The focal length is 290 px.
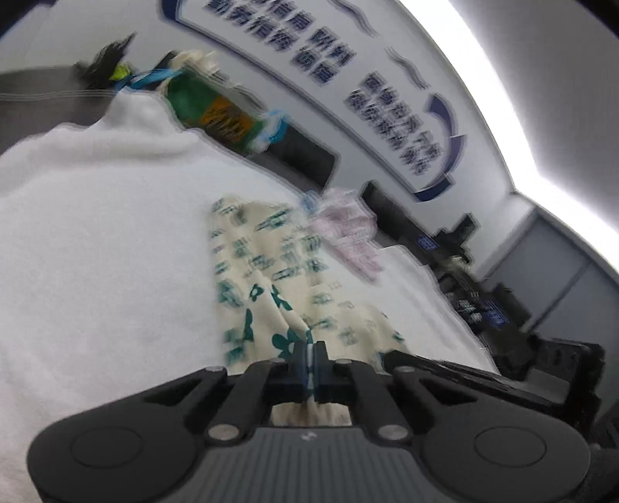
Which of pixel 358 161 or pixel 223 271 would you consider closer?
pixel 223 271

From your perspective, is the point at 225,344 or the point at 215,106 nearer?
the point at 225,344

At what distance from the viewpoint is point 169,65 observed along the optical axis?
4.101ft

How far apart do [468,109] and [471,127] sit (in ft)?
0.878

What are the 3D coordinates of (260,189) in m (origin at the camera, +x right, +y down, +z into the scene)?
(-0.099, -0.184, 0.560)

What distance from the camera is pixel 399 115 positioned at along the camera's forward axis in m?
2.656

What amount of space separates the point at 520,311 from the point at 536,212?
2.572m

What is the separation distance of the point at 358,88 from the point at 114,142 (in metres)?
2.831

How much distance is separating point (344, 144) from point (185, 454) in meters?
3.074

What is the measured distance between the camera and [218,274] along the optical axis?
0.248 metres

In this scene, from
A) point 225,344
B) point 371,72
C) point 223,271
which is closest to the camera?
point 225,344

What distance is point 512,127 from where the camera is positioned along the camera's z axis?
2.674m

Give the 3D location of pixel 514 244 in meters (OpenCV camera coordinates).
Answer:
(3.342, -0.581, 3.824)

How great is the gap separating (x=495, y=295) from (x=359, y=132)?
217.6 cm

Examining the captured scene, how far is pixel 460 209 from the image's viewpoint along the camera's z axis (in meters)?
3.733

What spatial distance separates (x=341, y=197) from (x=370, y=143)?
2.448 m

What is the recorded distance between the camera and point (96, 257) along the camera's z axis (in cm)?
16.3

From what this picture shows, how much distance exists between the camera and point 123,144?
27.5 cm

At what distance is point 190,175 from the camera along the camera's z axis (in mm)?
382

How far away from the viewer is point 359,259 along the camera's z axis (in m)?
0.565

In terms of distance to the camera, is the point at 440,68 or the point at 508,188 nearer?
the point at 440,68

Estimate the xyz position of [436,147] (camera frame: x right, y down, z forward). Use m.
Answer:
(1.547, -1.620, 3.022)

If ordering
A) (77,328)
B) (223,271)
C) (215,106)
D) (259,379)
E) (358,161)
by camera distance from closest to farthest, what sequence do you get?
(259,379) → (77,328) → (223,271) → (215,106) → (358,161)
